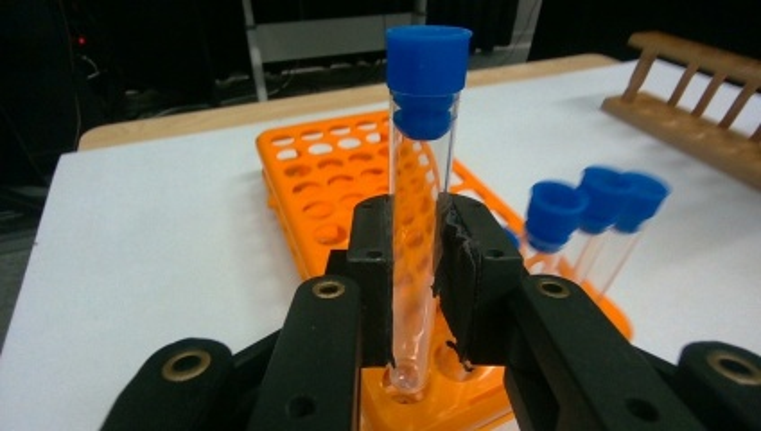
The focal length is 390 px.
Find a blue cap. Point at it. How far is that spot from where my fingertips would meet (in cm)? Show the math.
Where the fingertips would meet: pixel (413, 242), depth ≈ 11.4 cm
Blue cap: pixel (559, 202), depth ≈ 12.2 cm
Forward = object depth − fingertip depth = 12.2 − 11.4 = 0.8 cm
Right of the fingertips ≈ 4.6 cm
Down from the fingertips ≈ -1.2 cm
Distance = √(forward² + right² + down²) = √(0.8² + 4.6² + (-1.2)²) = 4.8 cm
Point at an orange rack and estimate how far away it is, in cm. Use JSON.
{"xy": [323, 157], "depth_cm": 27.4}
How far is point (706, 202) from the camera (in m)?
0.329
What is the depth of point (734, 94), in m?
0.513
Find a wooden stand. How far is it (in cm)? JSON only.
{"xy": [706, 139], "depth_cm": 38.6}
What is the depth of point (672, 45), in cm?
38.2
